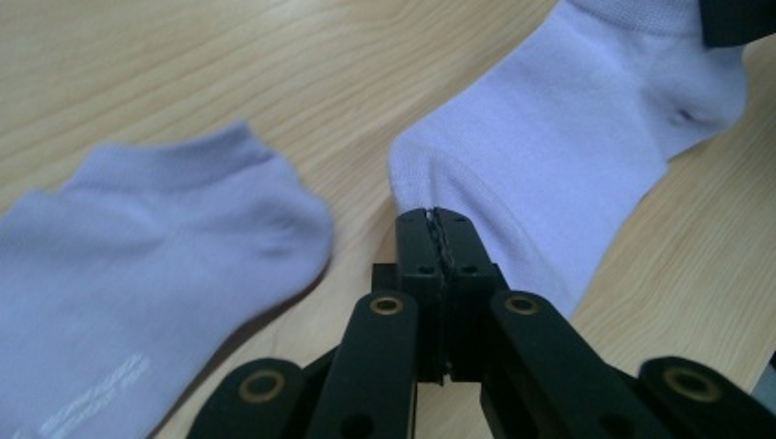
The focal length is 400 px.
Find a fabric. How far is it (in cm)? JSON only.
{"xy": [568, 138], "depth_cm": 17.0}
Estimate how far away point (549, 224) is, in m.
0.15
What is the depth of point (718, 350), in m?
0.16
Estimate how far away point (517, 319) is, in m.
0.07
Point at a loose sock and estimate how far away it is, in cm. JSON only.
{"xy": [154, 247], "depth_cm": 13.5}
